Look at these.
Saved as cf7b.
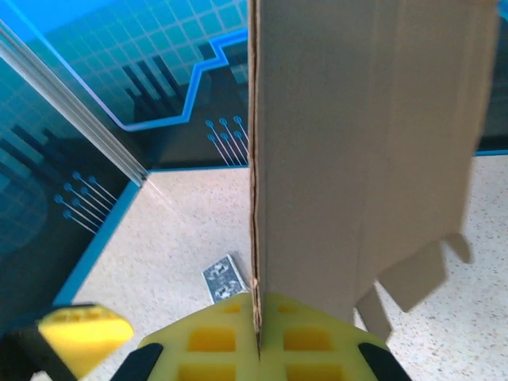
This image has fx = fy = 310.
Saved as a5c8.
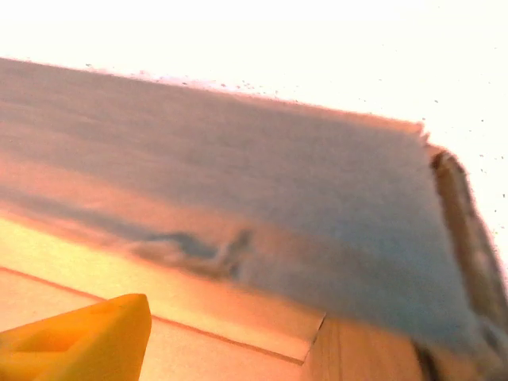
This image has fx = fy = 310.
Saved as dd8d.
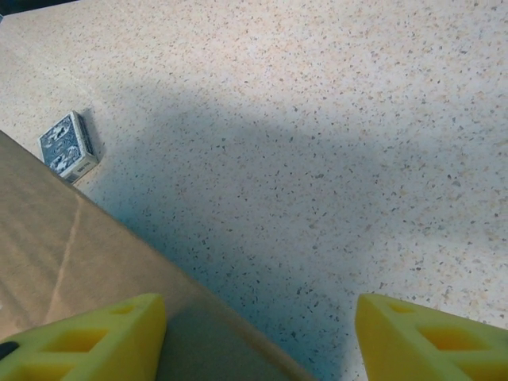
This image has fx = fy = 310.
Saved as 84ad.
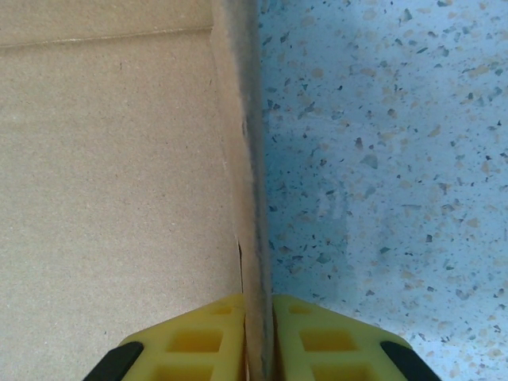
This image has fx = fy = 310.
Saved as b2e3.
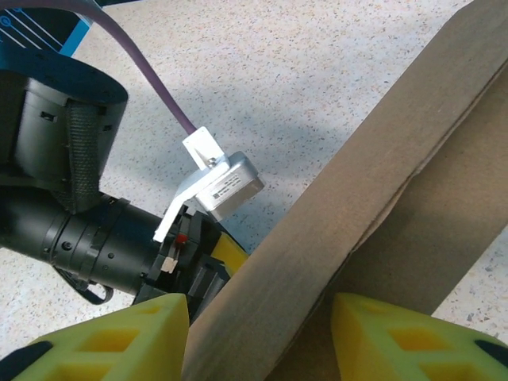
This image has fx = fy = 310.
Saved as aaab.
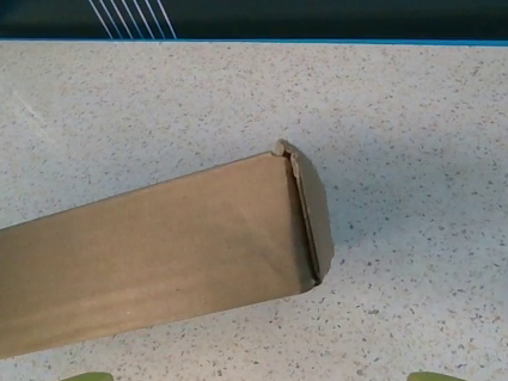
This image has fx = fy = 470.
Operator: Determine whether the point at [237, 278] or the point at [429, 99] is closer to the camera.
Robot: point at [237, 278]
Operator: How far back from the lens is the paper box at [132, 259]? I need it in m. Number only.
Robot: 0.153
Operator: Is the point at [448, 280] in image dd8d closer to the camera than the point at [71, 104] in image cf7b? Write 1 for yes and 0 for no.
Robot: 1
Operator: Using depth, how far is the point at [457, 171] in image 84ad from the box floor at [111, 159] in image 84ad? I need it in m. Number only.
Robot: 0.112
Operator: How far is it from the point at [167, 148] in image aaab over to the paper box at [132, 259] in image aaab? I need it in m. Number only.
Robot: 0.350
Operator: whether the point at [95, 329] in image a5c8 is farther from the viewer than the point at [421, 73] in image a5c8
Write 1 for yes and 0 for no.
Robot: 0
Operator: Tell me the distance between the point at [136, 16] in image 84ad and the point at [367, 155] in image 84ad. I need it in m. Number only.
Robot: 0.083
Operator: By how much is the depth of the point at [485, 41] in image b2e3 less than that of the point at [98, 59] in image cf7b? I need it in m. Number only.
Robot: 0.555
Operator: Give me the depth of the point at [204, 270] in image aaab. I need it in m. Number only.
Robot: 0.144
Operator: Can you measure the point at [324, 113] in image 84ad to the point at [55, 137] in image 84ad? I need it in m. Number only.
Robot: 0.087
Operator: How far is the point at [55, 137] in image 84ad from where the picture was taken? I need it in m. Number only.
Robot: 0.100
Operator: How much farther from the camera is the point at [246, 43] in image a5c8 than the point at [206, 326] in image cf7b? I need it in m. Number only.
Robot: 0.265
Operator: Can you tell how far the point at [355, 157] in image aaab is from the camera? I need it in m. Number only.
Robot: 0.415
